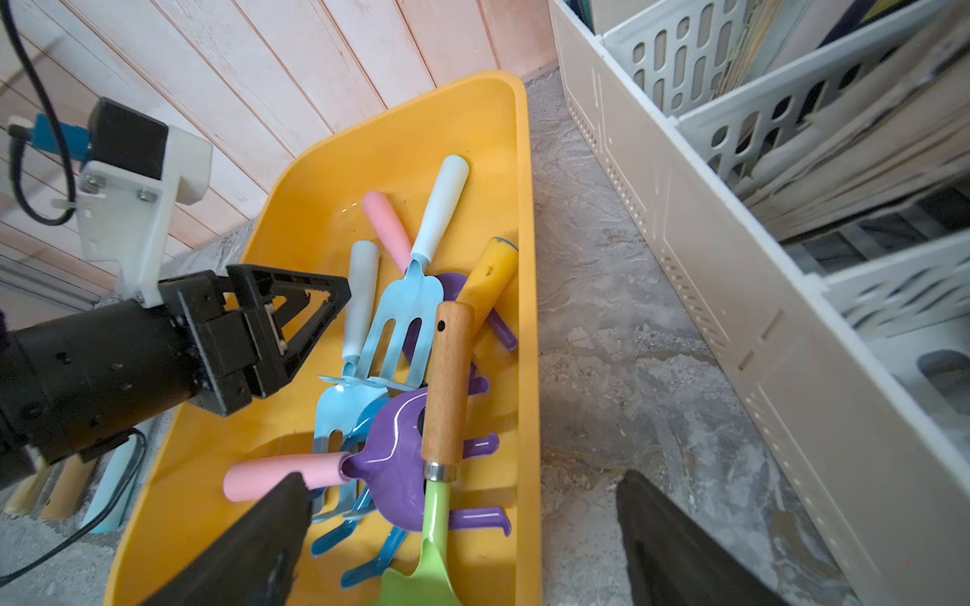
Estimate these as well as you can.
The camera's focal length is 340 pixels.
<question>If the gripper were to line up with the handle near (452, 175), would it shift left or right? Tell me briefly.</question>
<answer>Confirmed: left.</answer>
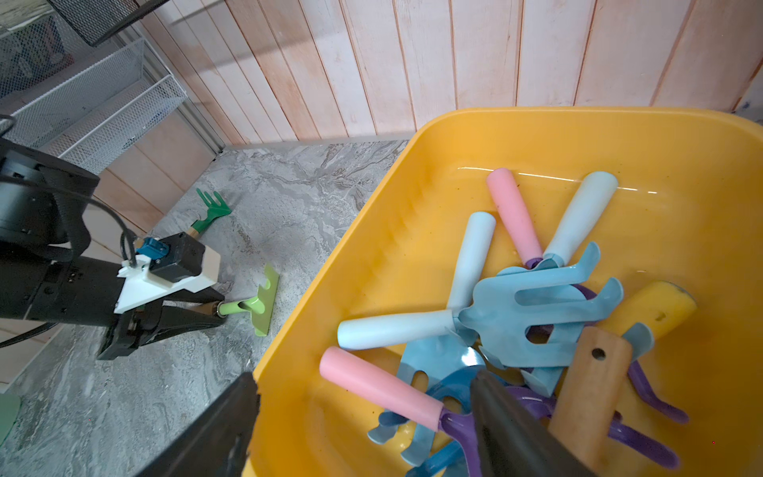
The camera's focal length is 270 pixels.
<question>If the gripper were to line up with the wooden handle near (581, 419), would it shift left or right? Tell me briefly.</question>
<answer>Confirmed: right.</answer>
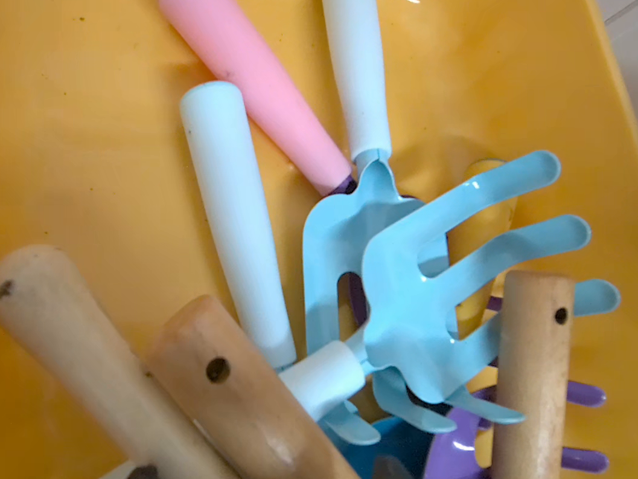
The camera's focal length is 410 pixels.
<question>If the gripper were to line up with the round-ended wooden handle near (205, 361), would it shift left or right? Tell me briefly.</question>
<answer>Confirmed: left.</answer>
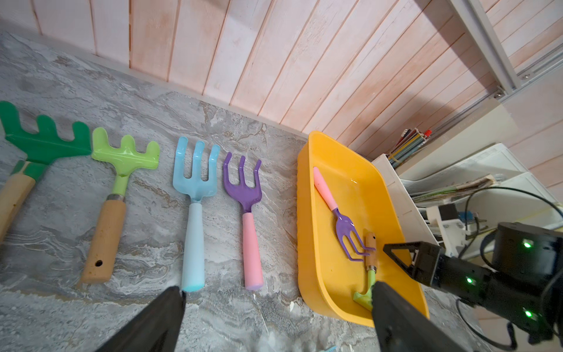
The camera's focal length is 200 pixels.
<question>If the gripper were to line up with the purple fork near (245, 194), would it shift left or right? Tell me briefly.</question>
<answer>Confirmed: left.</answer>
